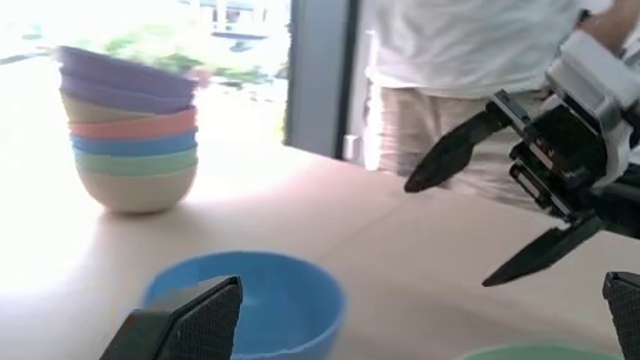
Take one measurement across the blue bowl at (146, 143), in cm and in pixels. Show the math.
True size ≈ 12.8 cm
Endpoints: (74, 147), (195, 141)
Size in the image = √((195 - 74)² + (147 - 141)²) = 121 px
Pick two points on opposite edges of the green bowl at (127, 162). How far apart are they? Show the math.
True size ≈ 12.6 cm
Endpoints: (76, 163), (196, 162)
Size in the image = √((196 - 76)² + (163 - 162)²) = 120 px
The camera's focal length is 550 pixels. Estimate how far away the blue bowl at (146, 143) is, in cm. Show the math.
Distance = focal length × true size / size in the image = 550 × 12.8 / 121 = 58.2 cm
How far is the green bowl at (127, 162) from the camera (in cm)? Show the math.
Distance = focal length × true size / size in the image = 550 × 12.6 / 120 = 57.8 cm
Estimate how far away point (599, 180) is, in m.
0.328
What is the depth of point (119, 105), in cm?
53.2
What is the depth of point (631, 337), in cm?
9.5
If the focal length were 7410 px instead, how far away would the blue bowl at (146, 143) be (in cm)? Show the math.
Distance = focal length × true size / size in the image = 7410 × 12.8 / 121 = 783.9 cm
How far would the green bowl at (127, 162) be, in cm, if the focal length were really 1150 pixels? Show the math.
Distance = focal length × true size / size in the image = 1150 × 12.6 / 120 = 120.8 cm
